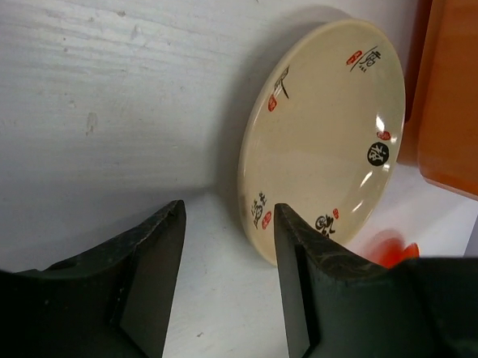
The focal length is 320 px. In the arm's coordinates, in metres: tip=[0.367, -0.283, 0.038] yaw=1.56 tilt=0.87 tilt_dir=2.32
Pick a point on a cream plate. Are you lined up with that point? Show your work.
Cream plate: at (322, 142)
Going straight down, the gripper lands at: (207, 199)
Gap right in the picture ≈ 0.084 m
Gap up in the picture ≈ 0.018 m
Picture right, in the arm's axes = (cos(yaw), sin(yaw)) = (cos(1.56), sin(1.56)) = (0.011, 1.000)
Picture up, in the arm's axes = (-sin(yaw), cos(yaw)) = (-1.000, 0.011)
Move = gap right × picture right + gap up × picture up = 0.084 × (0.011, 1.000) + 0.018 × (-1.000, 0.011) = (-0.017, 0.084) m
Target = tip + move = (0.367, -0.283) + (-0.017, 0.084) = (0.350, -0.199) m
Distance to move = √((-0.017)² + 0.084²) = 0.086 m
Lined up (within 0.02 m)? 0.086 ≥ 0.02, so no
